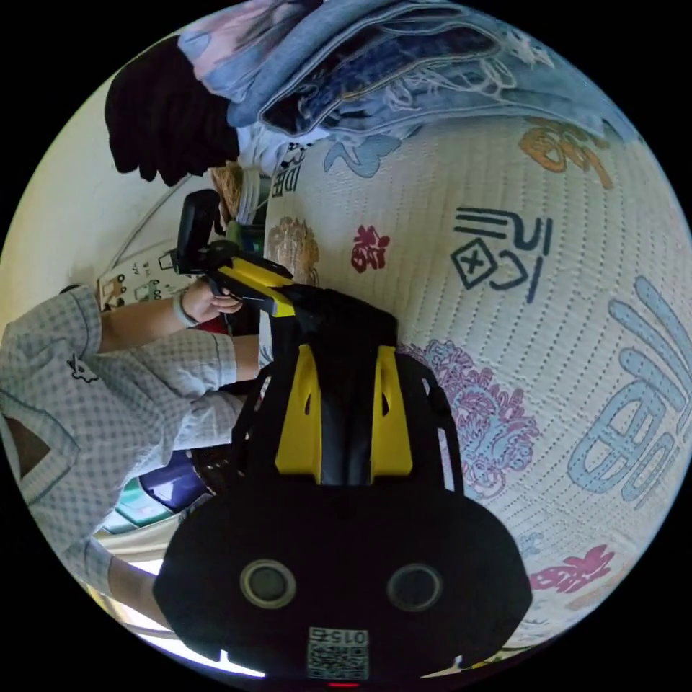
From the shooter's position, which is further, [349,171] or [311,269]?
[311,269]

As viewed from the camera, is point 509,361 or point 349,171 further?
point 349,171

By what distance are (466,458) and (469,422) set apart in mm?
36

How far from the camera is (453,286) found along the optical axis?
0.123 metres

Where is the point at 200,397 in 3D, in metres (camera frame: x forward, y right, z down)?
(0.466, -0.412, 0.133)

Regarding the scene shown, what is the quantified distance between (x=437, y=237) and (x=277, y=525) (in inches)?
6.69

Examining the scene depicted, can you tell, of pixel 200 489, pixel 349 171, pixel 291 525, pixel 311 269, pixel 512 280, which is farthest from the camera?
pixel 200 489

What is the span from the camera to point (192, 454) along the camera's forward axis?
2.386 ft

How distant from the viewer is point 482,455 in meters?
0.124

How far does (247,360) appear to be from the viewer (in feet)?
1.508

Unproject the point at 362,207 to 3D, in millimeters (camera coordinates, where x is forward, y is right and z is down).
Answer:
(166, 13, -134)

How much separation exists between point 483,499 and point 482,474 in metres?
0.032

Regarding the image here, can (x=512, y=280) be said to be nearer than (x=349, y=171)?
Yes

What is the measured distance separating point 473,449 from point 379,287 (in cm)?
15.7

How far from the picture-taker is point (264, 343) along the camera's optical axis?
40.8cm

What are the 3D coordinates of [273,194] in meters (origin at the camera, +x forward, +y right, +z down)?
(0.274, -0.130, -0.266)

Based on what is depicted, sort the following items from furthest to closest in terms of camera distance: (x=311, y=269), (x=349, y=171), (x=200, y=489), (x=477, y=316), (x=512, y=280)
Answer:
(x=200, y=489) > (x=311, y=269) > (x=349, y=171) > (x=477, y=316) > (x=512, y=280)

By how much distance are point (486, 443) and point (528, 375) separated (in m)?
0.061

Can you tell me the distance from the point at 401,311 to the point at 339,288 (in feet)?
0.273

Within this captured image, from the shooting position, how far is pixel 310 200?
218 millimetres

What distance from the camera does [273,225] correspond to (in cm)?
29.8

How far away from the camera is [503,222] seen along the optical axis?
0.086m

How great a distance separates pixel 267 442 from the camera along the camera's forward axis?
0.214 feet
